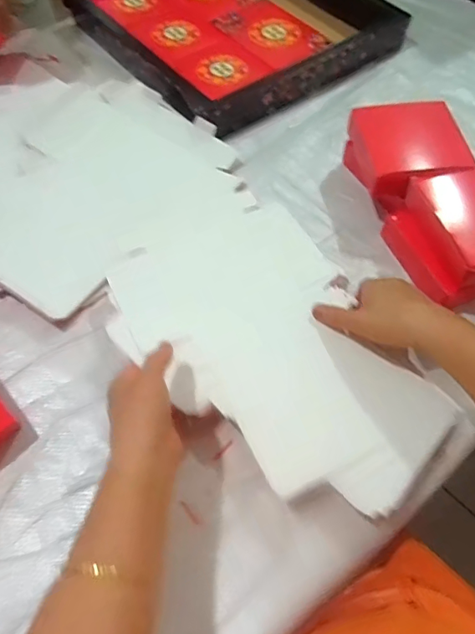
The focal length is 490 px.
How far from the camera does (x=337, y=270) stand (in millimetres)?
559

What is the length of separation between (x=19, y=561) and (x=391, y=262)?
50.3 centimetres

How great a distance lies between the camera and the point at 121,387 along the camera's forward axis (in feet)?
1.310

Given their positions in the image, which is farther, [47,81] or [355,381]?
[47,81]

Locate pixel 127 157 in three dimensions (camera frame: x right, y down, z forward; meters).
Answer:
(-0.153, -0.221, 0.666)

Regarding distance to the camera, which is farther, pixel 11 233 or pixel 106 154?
pixel 106 154

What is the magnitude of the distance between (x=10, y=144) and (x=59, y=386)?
0.350 metres

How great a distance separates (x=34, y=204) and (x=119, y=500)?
0.414 metres

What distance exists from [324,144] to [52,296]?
434 millimetres

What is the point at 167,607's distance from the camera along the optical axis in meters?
0.420

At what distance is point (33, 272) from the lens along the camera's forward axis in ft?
1.847

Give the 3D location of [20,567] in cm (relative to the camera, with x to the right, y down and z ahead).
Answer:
(-18.9, 21.7, 43.6)

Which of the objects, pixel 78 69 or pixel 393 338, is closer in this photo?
pixel 393 338

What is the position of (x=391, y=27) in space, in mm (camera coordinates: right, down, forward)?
(249, -467, 764)

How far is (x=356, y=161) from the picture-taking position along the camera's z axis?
638 mm

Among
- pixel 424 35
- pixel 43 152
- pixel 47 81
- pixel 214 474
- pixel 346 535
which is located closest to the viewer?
pixel 346 535

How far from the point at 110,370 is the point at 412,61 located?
710mm

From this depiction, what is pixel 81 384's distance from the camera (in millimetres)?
528

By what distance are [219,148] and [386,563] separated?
0.533 meters

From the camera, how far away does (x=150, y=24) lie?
0.770 metres

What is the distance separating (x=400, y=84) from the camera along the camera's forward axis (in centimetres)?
77.6

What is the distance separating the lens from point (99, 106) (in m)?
0.687

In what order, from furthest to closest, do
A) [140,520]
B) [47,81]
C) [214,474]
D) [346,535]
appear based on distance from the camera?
[47,81] → [214,474] → [346,535] → [140,520]
